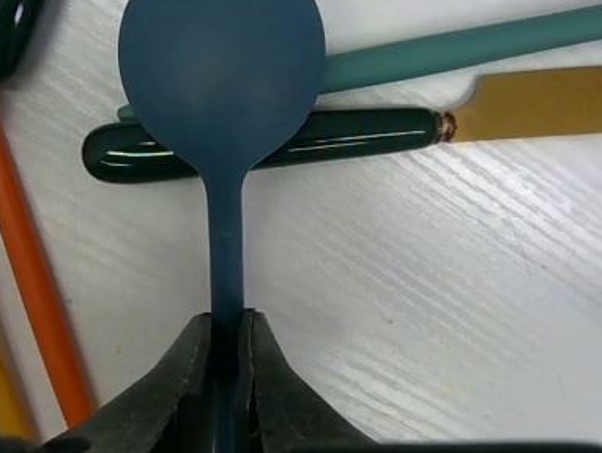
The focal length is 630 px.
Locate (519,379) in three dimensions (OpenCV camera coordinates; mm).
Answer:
(57, 40, 167)

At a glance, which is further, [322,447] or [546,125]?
[546,125]

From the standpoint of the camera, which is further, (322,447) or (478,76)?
(478,76)

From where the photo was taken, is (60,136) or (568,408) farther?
(568,408)

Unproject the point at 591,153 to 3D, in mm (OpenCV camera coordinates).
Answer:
(70, -17, 156)

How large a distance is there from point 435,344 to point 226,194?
70mm

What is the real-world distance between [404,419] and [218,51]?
0.10 meters

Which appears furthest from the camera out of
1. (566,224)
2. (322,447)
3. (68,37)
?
(566,224)

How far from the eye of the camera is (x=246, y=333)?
0.13m

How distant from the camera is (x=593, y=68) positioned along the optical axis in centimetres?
14.9

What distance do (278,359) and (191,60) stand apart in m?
0.06

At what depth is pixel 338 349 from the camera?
0.16 meters

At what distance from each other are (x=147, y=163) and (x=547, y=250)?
0.329 feet

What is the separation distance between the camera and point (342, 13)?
143mm

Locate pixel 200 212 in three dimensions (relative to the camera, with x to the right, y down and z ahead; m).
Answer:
(-0.024, -0.003, 0.149)

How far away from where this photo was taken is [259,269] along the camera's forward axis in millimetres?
154

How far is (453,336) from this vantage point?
163 mm

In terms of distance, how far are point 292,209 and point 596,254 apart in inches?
3.06

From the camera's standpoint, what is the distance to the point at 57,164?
143 mm

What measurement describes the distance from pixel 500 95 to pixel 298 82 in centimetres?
5.0

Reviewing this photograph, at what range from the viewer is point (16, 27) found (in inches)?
5.06

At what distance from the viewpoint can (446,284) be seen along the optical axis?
0.523ft

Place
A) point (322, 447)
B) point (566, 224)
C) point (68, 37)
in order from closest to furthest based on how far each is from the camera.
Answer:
point (322, 447)
point (68, 37)
point (566, 224)
